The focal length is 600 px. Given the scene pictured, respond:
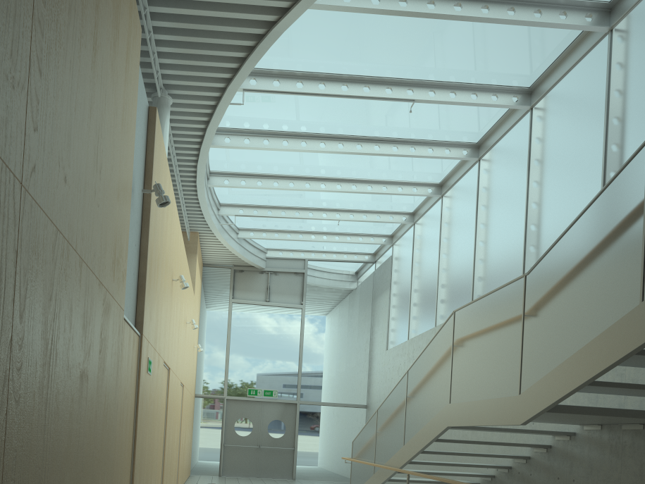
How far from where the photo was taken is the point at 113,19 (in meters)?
3.93

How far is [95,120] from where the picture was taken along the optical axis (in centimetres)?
343

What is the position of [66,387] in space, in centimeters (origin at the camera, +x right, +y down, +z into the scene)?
(-122, 67, 277)

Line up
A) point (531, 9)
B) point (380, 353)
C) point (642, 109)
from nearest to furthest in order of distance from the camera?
point (642, 109) → point (531, 9) → point (380, 353)

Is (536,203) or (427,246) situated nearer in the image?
(536,203)

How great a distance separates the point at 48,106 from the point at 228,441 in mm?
13945

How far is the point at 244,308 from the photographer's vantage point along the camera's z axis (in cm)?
1637

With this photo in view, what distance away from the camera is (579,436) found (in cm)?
642

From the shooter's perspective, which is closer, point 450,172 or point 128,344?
point 128,344

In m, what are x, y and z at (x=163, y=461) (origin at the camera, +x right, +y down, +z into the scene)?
(-2.17, 2.89, 7.68)

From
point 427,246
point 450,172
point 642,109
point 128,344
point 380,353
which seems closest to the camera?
point 128,344

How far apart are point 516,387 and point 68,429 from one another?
11.8 feet

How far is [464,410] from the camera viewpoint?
5.81 metres

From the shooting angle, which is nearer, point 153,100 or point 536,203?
point 153,100

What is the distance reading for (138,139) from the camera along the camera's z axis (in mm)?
5390

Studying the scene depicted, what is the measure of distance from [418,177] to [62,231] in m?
9.96

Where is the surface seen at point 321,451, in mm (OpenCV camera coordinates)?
(-19, 5524, 15515)

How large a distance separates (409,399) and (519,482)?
1.85 m

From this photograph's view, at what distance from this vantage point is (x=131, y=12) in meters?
4.53

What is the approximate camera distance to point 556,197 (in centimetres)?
810

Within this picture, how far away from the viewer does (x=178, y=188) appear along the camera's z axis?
10623 millimetres

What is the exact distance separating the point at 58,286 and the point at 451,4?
594 centimetres

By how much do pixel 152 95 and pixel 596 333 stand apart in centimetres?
597
